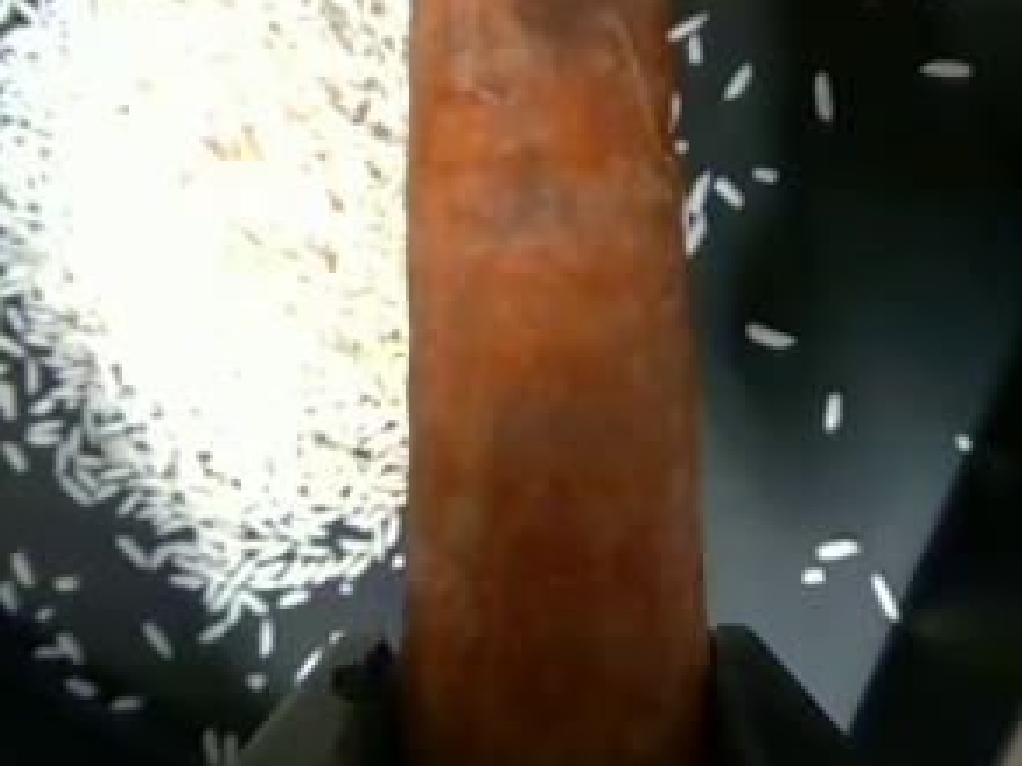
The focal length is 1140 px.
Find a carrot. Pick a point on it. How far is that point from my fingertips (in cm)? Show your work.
Where the fingertips would meet: at (519, 691), depth ≈ 9.5 cm
Carrot: at (558, 624), depth ≈ 7.8 cm
Ahead = object depth - fingertip depth = 7.8 - 9.5 = -1.7 cm
Right of the fingertips ≈ 0.3 cm
Down from the fingertips ≈ -1.1 cm
Total distance = √(ahead² + right² + down²) = √((-1.7)² + 0.3² + (-1.1)²) = 2.0 cm
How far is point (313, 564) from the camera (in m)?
0.19
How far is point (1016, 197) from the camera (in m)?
0.16
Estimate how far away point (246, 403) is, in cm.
19.0
